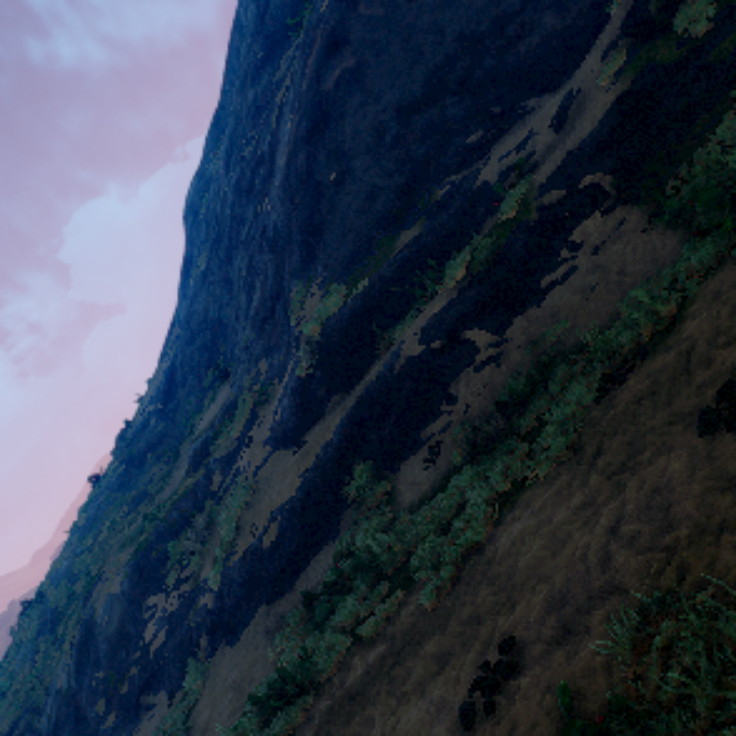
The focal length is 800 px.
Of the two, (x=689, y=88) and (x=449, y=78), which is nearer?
(x=689, y=88)

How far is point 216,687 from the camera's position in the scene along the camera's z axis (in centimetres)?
1548

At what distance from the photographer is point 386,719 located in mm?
6541

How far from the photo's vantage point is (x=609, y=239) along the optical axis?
37.0 ft

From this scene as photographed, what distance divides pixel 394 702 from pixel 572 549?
7.29 feet

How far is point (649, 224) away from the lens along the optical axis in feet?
34.8

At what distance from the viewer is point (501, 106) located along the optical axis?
17.7 m

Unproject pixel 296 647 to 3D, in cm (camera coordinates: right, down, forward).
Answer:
(-106, 428, 1200)

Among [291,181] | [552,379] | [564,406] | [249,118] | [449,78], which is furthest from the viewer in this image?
[249,118]

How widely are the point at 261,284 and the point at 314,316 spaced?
20.7 feet

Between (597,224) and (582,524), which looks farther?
(597,224)

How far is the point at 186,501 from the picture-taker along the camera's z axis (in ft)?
77.6

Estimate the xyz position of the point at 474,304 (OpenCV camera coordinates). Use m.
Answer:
(1.79, -1.01, 13.25)

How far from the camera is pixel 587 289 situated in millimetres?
11029

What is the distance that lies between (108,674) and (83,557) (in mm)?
11274

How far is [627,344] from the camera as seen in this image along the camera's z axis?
8.38m

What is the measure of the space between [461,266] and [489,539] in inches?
270

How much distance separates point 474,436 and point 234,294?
75.7 ft

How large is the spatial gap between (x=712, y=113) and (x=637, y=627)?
28.8 ft

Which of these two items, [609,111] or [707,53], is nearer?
[707,53]

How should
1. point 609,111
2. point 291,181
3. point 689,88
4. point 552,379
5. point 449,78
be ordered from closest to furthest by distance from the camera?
point 552,379 → point 689,88 → point 609,111 → point 449,78 → point 291,181

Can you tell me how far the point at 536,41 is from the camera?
1852 centimetres

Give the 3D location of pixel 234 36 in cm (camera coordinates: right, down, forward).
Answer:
(-661, -1671, 4371)
